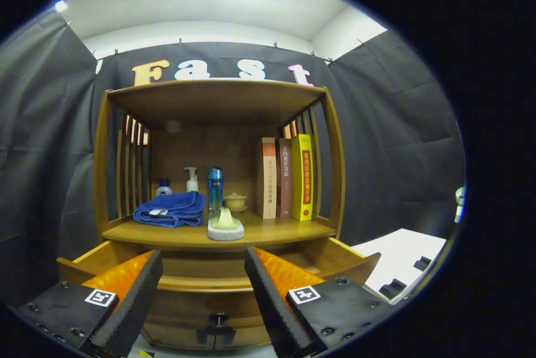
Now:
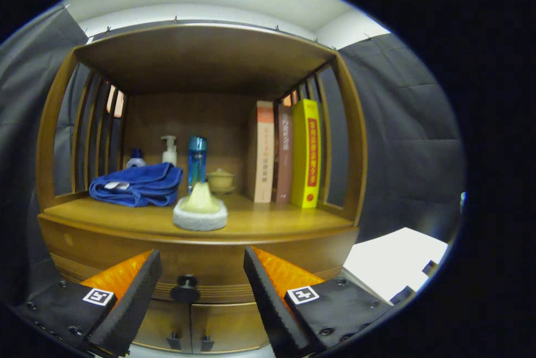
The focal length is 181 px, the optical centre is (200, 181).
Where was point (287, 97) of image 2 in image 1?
[287, 127]
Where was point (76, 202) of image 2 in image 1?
[124, 225]
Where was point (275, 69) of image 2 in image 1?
[275, 107]
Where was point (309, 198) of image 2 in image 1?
[305, 213]
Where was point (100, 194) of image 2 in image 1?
[144, 218]
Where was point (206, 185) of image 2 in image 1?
[228, 209]
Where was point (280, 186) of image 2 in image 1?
[282, 204]
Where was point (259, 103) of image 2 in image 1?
[263, 139]
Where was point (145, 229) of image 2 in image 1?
[190, 242]
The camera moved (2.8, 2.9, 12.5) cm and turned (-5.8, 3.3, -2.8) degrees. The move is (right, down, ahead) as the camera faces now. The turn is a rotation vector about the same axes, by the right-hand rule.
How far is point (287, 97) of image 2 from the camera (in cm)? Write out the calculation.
In image 1: (287, 127)
Lens distortion: too large to triangulate
Depth by eye ~ 51.0 cm
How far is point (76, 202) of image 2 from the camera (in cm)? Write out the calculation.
In image 1: (124, 225)
Lens distortion: too large to triangulate
Depth by eye ~ 32.0 cm
